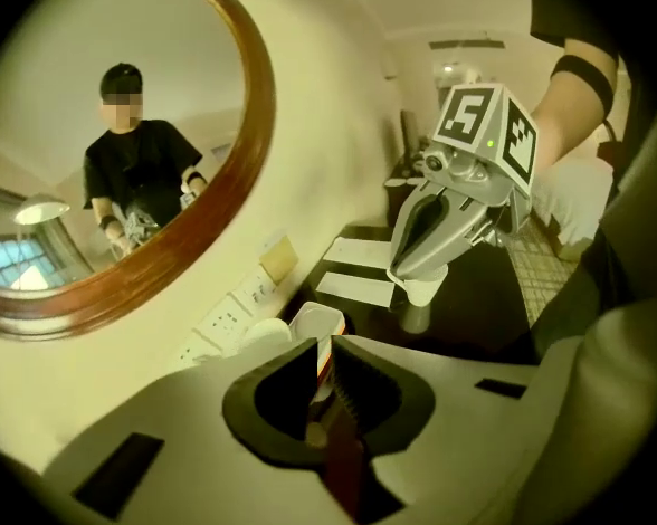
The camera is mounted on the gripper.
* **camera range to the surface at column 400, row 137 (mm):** 1624
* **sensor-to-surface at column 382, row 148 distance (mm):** 1032
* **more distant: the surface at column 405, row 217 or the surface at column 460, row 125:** surface at column 405, row 217
